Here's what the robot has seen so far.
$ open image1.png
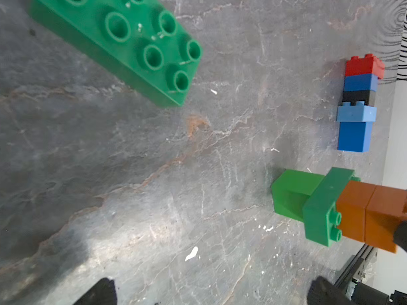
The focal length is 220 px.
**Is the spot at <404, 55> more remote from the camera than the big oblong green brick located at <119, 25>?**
yep

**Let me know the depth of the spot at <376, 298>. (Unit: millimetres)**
379 mm

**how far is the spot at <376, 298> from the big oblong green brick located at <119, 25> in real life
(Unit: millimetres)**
536 mm

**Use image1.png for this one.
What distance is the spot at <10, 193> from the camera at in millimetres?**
87 mm

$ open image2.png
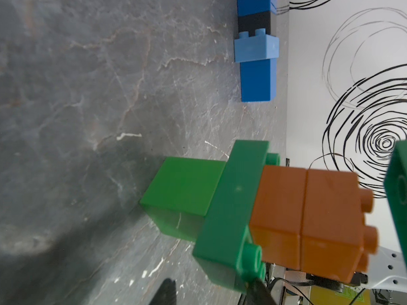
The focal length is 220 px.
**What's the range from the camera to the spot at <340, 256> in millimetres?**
78 mm

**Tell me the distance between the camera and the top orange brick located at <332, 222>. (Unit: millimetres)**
79 mm

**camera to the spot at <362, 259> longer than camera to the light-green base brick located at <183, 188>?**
nope

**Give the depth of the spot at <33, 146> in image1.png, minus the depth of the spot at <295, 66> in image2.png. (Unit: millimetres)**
-490 mm

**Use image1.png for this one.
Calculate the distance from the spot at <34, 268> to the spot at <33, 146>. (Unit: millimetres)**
48 mm

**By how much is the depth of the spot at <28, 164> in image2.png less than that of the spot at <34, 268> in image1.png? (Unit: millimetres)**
24 mm

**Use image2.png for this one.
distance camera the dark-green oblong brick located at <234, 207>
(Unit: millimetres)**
93 mm

